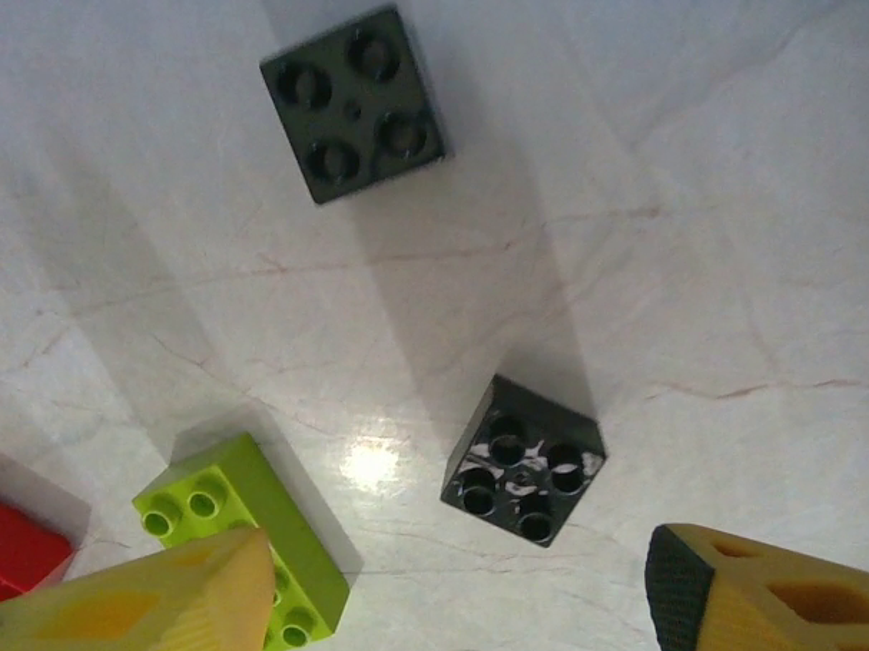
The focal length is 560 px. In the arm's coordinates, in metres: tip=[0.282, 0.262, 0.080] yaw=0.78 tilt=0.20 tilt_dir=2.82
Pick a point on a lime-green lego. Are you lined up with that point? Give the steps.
Lime-green lego: at (221, 490)
Going straight down, the gripper lands at: (476, 435)
Offset right in the image ~ -0.070 m
Offset up in the image ~ -0.019 m
Image right, in the arm's axes = (cos(yaw), sin(yaw)) = (cos(0.78), sin(0.78)) = (0.711, 0.703)
Image up, in the arm's axes = (-sin(yaw), cos(yaw)) = (-0.703, 0.711)
Move = offset right * image right + offset up * image up = -0.070 * (0.711, 0.703) + (-0.019) * (-0.703, 0.711) = (-0.036, -0.063) m
Goal = tip + move = (0.282, 0.262) + (-0.036, -0.063) = (0.246, 0.199) m
Distance to move = sqrt((-0.036)**2 + (-0.063)**2) = 0.073 m
Lined up (within 0.02 m)? 0.073 >= 0.02, so no
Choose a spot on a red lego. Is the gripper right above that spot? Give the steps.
Red lego: at (36, 557)
Going straight down, the gripper lands at: (476, 435)
Offset right in the image ~ -0.139 m
Offset up in the image ~ -0.051 m
Image right, in the arm's axes = (cos(yaw), sin(yaw)) = (cos(0.78), sin(0.78)) = (0.711, 0.703)
Image up, in the arm's axes = (-sin(yaw), cos(yaw)) = (-0.703, 0.711)
Move = offset right * image right + offset up * image up = -0.139 * (0.711, 0.703) + (-0.051) * (-0.703, 0.711) = (-0.063, -0.134) m
Goal = tip + move = (0.282, 0.262) + (-0.063, -0.134) = (0.219, 0.128) m
Distance to move = sqrt((-0.063)**2 + (-0.134)**2) = 0.148 m
Lined up (within 0.02 m)? 0.148 >= 0.02, so no
